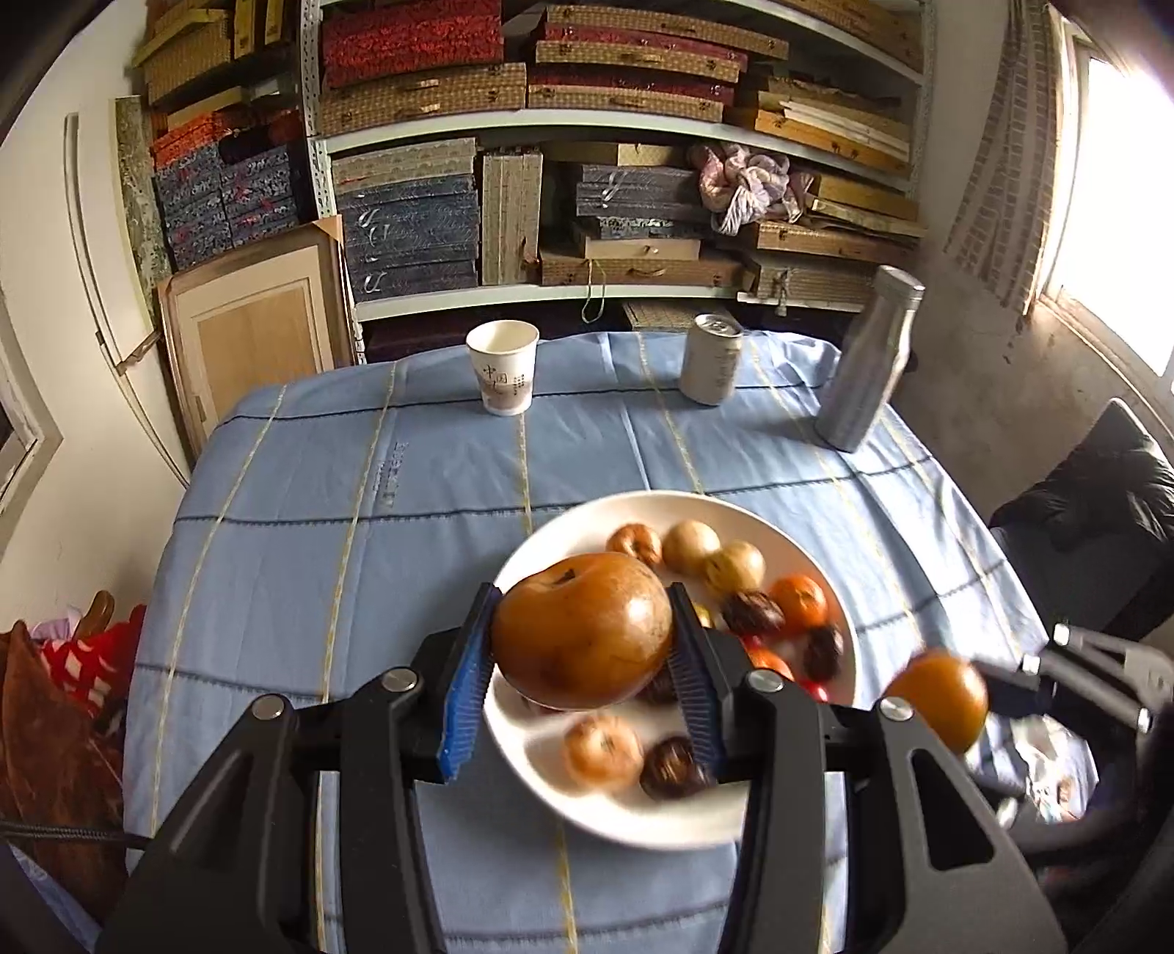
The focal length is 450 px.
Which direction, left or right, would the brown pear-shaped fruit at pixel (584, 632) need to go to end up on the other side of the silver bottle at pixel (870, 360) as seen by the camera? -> Right.
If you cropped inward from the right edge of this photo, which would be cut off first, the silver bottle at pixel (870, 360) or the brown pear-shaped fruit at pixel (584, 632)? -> The silver bottle.
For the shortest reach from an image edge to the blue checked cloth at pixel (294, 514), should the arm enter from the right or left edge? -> Left.
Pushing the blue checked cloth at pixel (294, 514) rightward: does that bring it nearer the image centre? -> Yes.
